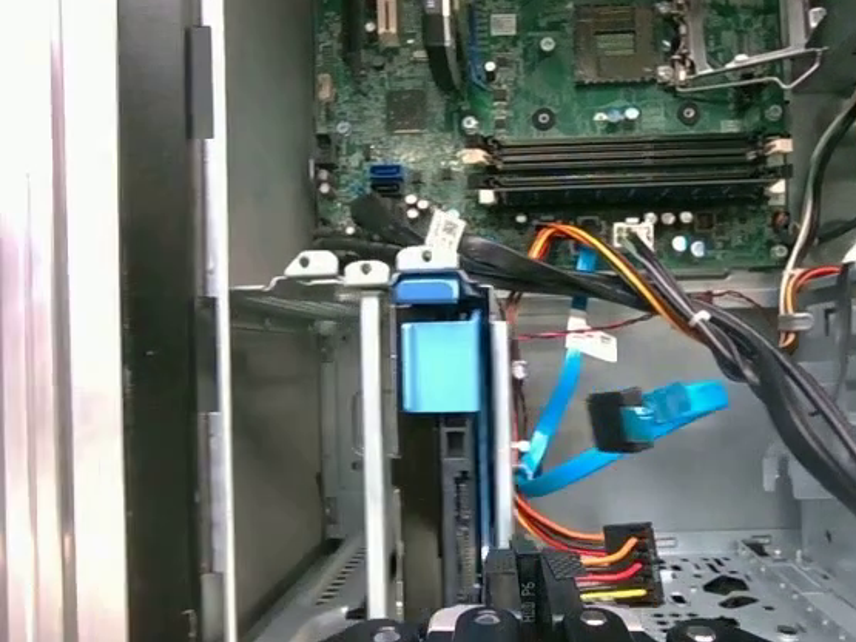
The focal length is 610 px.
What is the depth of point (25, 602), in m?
0.342
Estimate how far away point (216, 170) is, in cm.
16.9
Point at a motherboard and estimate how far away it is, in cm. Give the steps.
Location: (505, 97)
Edge pixels: (316, 121), (787, 121)
Apparent size = 787 - 316 = 471 px
Real size ≈ 24.4 cm
Depth = focal length · real size / apparent size = 610 · 24.4 / 471 = 31.6 cm
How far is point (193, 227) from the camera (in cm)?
16.5
